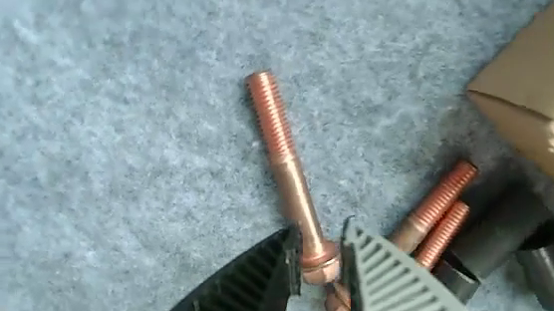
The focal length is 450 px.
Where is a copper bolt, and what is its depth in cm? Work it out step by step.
Pixel: (320, 256)
Endpoints: (261, 72), (326, 282)
Size in the image = sqrt((326 - 261)^2 + (282 - 72)^2) = 220 px
Physical size ≈ 8.0 cm
Depth = focal length * physical size / size in the image = 450 * 8.0 / 220 = 16.4 cm
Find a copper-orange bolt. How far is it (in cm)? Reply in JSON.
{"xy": [434, 205], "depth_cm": 16.6}
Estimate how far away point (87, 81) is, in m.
0.144
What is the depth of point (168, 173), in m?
0.155
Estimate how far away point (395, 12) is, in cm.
14.9
